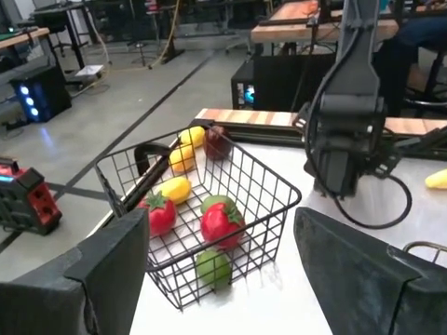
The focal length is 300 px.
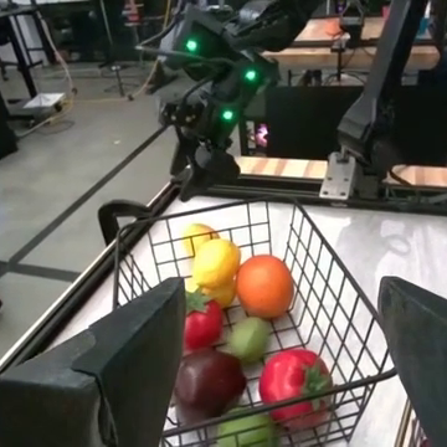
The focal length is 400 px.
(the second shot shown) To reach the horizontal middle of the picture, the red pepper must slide left.
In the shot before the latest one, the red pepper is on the left.
